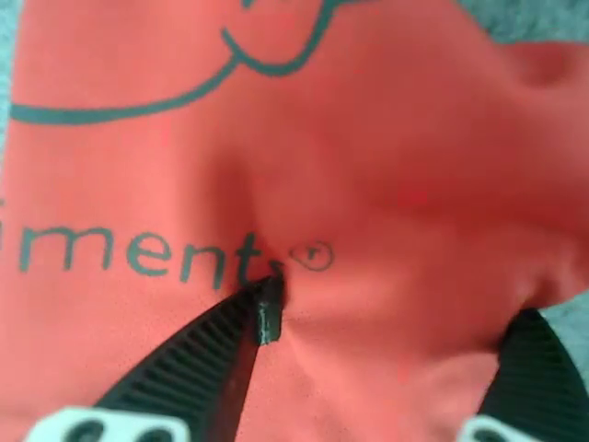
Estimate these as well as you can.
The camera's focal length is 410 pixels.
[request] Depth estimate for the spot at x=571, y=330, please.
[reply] The spot at x=571, y=330 sits 119 mm from the camera.
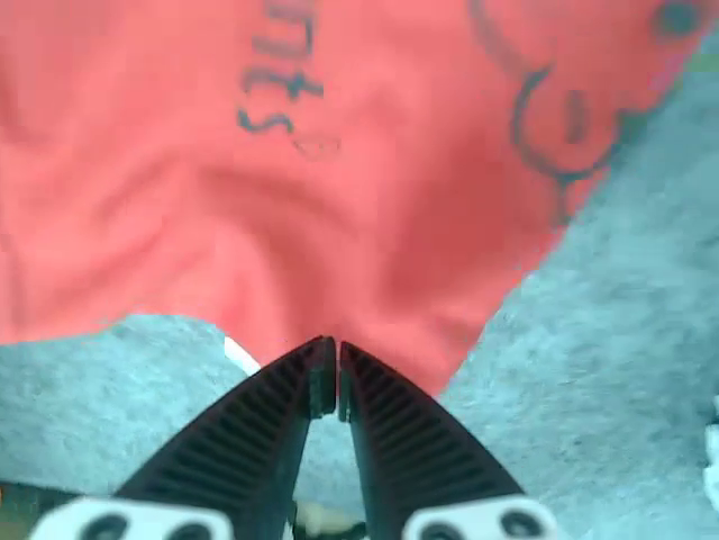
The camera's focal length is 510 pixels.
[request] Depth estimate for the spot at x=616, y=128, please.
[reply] The spot at x=616, y=128 sits 138 mm from the camera.
